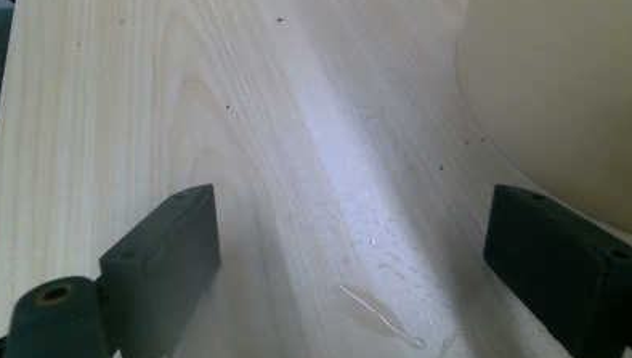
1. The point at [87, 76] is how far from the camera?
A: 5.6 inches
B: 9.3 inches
A: 5.6 inches
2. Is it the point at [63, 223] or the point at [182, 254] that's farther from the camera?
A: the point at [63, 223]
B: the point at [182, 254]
A: the point at [63, 223]
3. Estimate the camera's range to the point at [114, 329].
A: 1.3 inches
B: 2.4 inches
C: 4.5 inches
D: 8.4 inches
B: 2.4 inches
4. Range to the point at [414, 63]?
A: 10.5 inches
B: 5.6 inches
B: 5.6 inches
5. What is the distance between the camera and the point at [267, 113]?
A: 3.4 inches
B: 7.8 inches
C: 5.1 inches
C: 5.1 inches
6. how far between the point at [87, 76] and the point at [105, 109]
0.9 inches.
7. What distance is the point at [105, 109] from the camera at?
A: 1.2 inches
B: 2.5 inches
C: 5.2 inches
C: 5.2 inches
